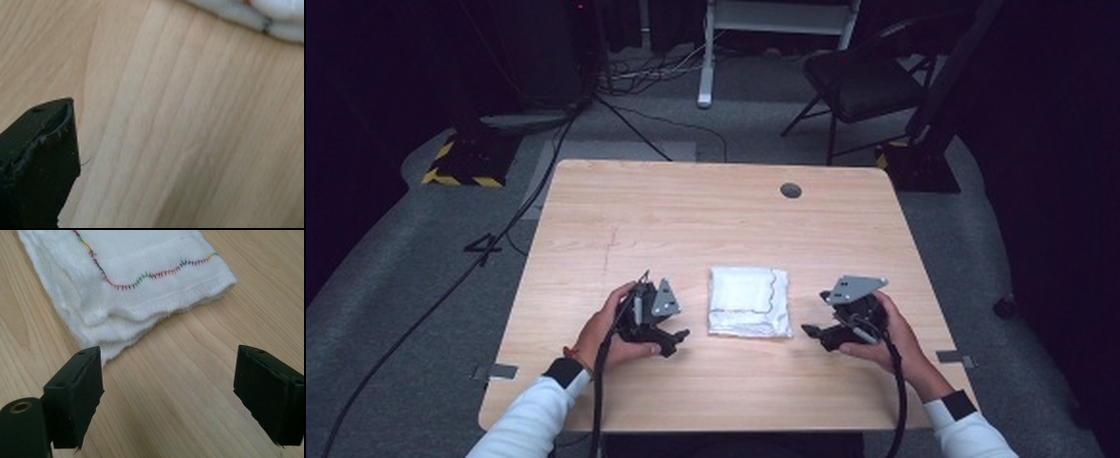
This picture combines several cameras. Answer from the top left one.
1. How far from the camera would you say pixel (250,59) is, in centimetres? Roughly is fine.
The depth is 14cm.
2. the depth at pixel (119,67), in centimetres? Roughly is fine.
Estimated at 16cm.
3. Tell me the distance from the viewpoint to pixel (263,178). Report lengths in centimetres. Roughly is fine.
I'd say 12cm.
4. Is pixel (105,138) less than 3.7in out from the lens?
no
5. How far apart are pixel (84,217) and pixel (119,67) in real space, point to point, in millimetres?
Somewhere around 63mm.
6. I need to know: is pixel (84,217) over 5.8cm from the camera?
yes
